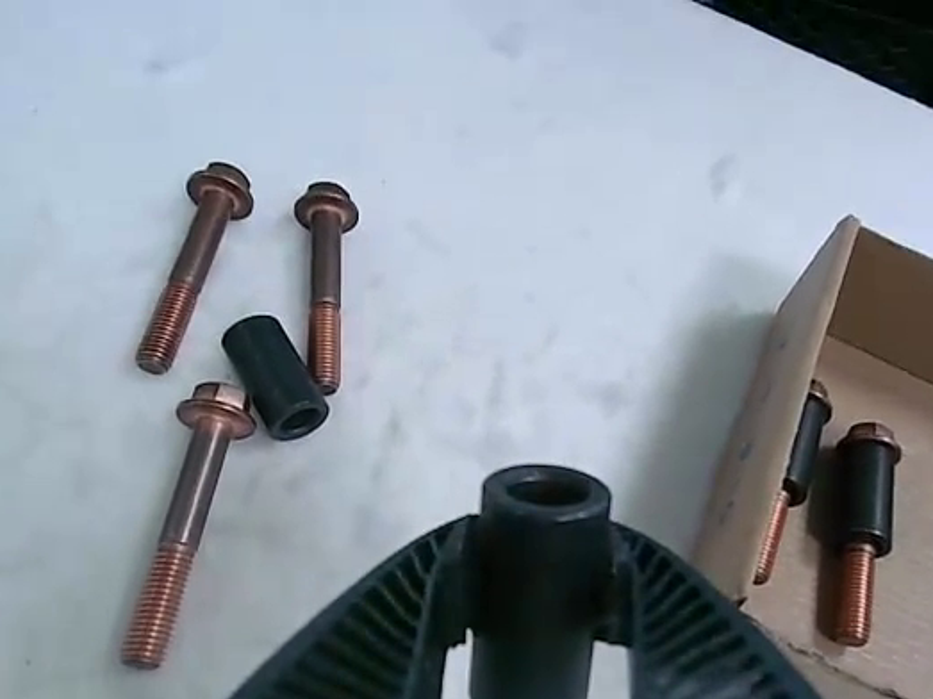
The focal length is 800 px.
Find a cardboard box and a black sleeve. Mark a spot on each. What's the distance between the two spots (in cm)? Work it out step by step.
Cardboard box: pixel (766, 448), depth ≈ 22.9 cm
Black sleeve: pixel (537, 600), depth ≈ 12.1 cm
Offset in the image plane ≈ 6.3 cm
Depth offset = 22.9 − 12.1 = 10.8 cm
Total distance = √(offset in the image plane² + depth offset²) = √(6.3² + 10.8²) = 12.5 cm
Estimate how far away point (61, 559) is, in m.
0.21
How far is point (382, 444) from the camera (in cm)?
24.9
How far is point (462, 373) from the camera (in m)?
0.27
